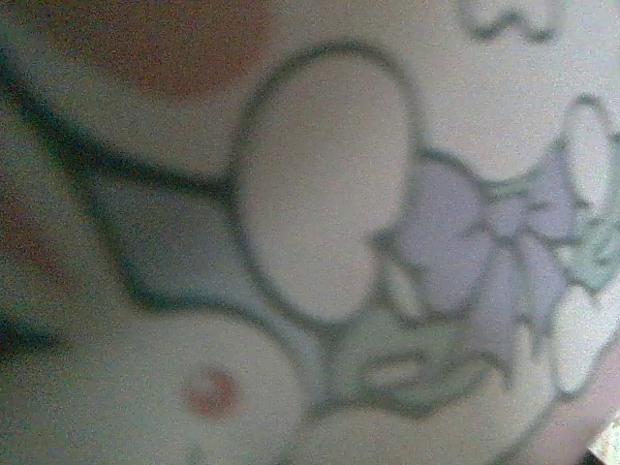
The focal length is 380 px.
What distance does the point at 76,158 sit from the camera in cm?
2.4

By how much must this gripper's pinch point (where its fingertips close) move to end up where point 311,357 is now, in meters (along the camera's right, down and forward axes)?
(-0.002, -0.024, -0.063)

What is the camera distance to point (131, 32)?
24 mm

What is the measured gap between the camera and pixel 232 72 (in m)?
0.026

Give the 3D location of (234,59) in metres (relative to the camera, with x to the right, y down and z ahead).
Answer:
(-0.005, -0.012, 0.026)

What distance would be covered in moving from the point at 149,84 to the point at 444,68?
0.078 feet

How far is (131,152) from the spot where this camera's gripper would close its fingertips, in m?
0.081

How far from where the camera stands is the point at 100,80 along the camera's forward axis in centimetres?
2.3

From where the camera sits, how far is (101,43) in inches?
0.92

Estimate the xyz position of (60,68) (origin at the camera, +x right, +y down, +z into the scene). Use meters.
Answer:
(-0.015, -0.010, 0.023)

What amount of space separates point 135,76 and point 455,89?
26mm

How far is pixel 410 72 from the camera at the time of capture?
1.23 inches

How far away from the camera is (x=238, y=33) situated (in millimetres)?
26

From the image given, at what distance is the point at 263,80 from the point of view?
0.027m

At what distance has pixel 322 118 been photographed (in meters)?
0.029

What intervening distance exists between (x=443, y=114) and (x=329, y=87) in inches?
0.43

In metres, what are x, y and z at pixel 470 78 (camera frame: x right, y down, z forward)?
(0.014, -0.014, 0.033)
